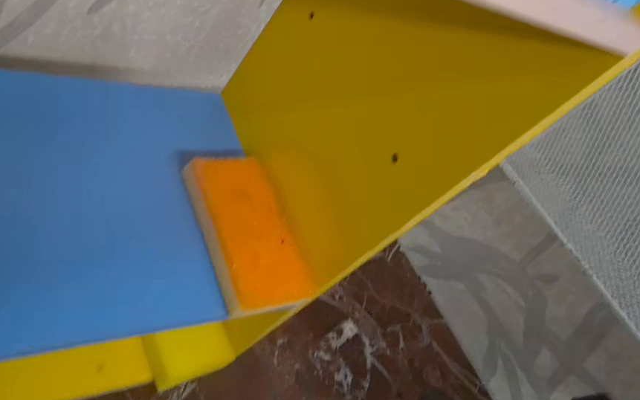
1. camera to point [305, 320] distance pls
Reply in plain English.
The depth at point [305, 320] is 59.6 cm.
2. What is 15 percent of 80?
It is 12
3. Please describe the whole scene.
A blue shelf surface meets a yellow side panel with small dark holes in it, and an orange block with pale sides sits in the corner between them. Below is a dark reddish-brown surface with white veins, next to a grey patterned area. A textured grey material is visible on the right.
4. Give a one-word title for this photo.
Shelf
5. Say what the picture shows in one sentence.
It shows a close view of an orange rectangular block resting on a blue shelf against a yellow panel.
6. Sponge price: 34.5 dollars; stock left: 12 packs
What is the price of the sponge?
The sponge costs 34.5 dollars.
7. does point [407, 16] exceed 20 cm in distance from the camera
Yes.
